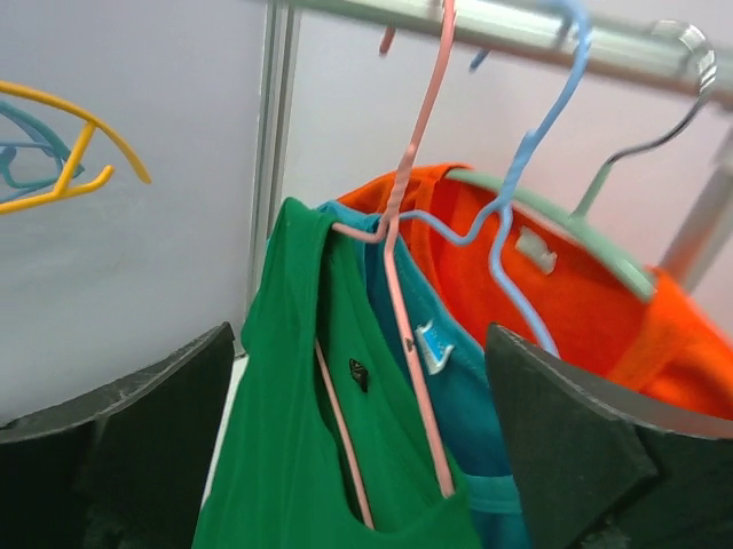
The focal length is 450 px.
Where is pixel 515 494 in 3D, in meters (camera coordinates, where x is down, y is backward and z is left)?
(0.089, -0.180, -0.061)

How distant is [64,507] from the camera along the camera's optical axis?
0.066 metres

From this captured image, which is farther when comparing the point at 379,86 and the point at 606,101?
the point at 379,86

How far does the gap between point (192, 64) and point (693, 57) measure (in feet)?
1.642

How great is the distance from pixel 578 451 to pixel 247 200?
636 millimetres

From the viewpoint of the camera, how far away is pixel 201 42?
507 millimetres

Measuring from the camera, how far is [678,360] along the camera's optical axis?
0.583 feet

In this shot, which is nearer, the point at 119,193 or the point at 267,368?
the point at 267,368

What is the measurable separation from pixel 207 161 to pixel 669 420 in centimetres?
60.3

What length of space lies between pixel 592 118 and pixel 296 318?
0.290 m

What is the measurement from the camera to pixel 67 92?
17.38 inches

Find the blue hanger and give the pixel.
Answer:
(521, 162)

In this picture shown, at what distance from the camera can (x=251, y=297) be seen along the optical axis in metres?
0.757

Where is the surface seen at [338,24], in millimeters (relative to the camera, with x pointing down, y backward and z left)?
(-293, -519, 30)

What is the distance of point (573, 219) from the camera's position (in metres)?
0.205

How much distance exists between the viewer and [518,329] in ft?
0.748

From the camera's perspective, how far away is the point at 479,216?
227 mm

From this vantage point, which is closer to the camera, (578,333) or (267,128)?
(578,333)
